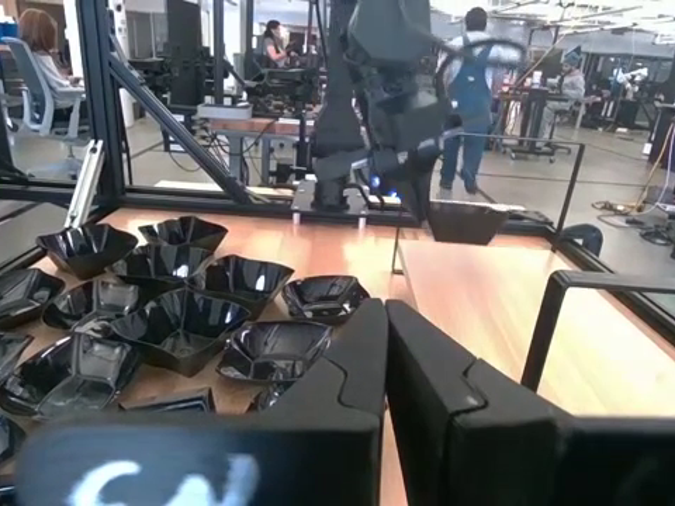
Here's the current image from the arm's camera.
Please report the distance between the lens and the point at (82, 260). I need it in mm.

510 mm.

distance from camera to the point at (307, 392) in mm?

63 mm.

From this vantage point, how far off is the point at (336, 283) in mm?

488 mm.

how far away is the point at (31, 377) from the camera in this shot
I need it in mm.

331 mm.

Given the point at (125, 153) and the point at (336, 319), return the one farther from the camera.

The point at (125, 153).

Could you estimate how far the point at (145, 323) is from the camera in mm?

409 mm.

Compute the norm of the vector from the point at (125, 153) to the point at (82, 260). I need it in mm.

285 mm.

